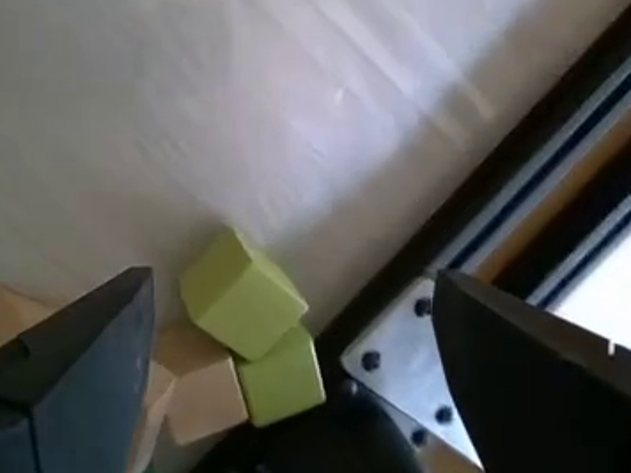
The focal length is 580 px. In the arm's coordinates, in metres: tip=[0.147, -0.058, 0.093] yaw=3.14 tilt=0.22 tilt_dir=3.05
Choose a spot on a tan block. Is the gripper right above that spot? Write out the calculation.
Tan block: at (208, 408)
Where the gripper would land: (207, 142)
Offset right in the image ~ -0.007 m
Offset up in the image ~ -0.093 m
Image right, in the arm's axes = (cos(yaw), sin(yaw)) = (cos(3.14), sin(3.14)) = (-1.000, 0.002)
Image up, in the arm's axes = (-sin(yaw), cos(yaw)) = (-0.002, -1.000)
Move = offset right * image right + offset up * image up = -0.007 * (-1.000, 0.002) + (-0.093) * (-0.002, -1.000) = (0.007, 0.093) m
Target = tip + move = (0.147, -0.058) + (0.007, 0.093) = (0.154, 0.035) m
Length of the move = sqrt(0.007**2 + 0.093**2) = 0.093 m
Lined up (within 0.02 m)? 0.093 >= 0.02, so no
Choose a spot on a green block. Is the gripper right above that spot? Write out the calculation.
Green block: at (243, 303)
Where the gripper would land: (207, 142)
Offset right in the image ~ 0.006 m
Offset up in the image ~ -0.049 m
Image right, in the arm's axes = (cos(yaw), sin(yaw)) = (cos(3.14), sin(3.14)) = (-1.000, 0.002)
Image up, in the arm's axes = (-sin(yaw), cos(yaw)) = (-0.002, -1.000)
Move = offset right * image right + offset up * image up = 0.006 * (-1.000, 0.002) + (-0.049) * (-0.002, -1.000) = (-0.006, 0.049) m
Target = tip + move = (0.147, -0.058) + (-0.006, 0.049) = (0.141, -0.009) m
Length of the move = sqrt((-0.006)**2 + 0.049**2) = 0.049 m
Lined up (within 0.02 m)? 0.049 >= 0.02, so no
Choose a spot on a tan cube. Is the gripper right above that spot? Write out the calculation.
Tan cube: at (4, 312)
Where the gripper would land: (207, 142)
Offset right in the image ~ -0.077 m
Offset up in the image ~ -0.058 m
Image right, in the arm's axes = (cos(yaw), sin(yaw)) = (cos(3.14), sin(3.14)) = (-1.000, 0.002)
Image up, in the arm's axes = (-sin(yaw), cos(yaw)) = (-0.002, -1.000)
Move = offset right * image right + offset up * image up = -0.077 * (-1.000, 0.002) + (-0.058) * (-0.002, -1.000) = (0.077, 0.058) m
Target = tip + move = (0.147, -0.058) + (0.077, 0.058) = (0.224, 0.000) m
Length of the move = sqrt(0.077**2 + 0.058**2) = 0.096 m
Lined up (within 0.02 m)? 0.096 >= 0.02, so no
